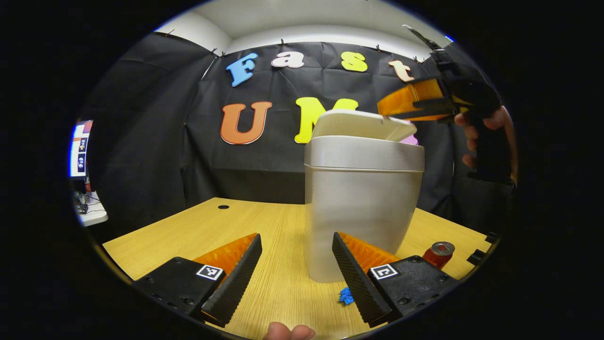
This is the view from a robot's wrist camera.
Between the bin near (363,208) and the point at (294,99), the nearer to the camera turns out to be the bin near (363,208).
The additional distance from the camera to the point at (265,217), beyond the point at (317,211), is 33.2 centimeters.
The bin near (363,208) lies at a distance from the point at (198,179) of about 88.8 centimeters.
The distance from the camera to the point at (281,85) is 74.6 centimeters.
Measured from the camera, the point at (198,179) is 74.4 centimeters away.
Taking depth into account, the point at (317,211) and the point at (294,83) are 86.8 centimeters apart.
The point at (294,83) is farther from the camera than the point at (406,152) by 58.4 centimeters.
